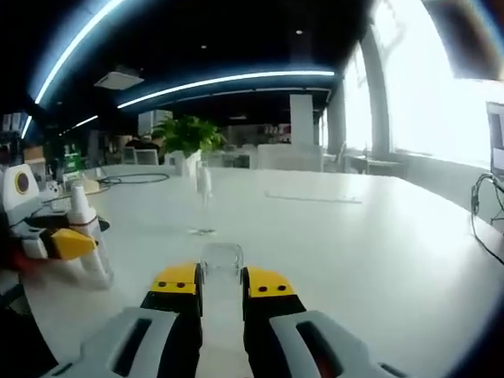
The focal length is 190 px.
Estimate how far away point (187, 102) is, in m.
5.13
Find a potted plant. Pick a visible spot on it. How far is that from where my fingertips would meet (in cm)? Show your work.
Where the fingertips would meet: pixel (245, 254), depth ≈ 12.8 cm
Potted plant: pixel (186, 134), depth ≈ 87.3 cm
Forward = object depth - fingertip depth = 87.3 - 12.8 = 74.5 cm
Right of the fingertips ≈ -22.2 cm
Down from the fingertips ≈ -26.5 cm
Total distance = sqrt(forward^2 + right^2 + down^2) = sqrt(74.5^2 + (-22.2)^2 + (-26.5)^2) = 82.1 cm
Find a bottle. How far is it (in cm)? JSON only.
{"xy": [85, 228], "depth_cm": 13.4}
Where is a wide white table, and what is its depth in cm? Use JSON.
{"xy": [362, 250], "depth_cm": 21.2}
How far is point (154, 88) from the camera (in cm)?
399.9
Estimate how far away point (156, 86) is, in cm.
388.9
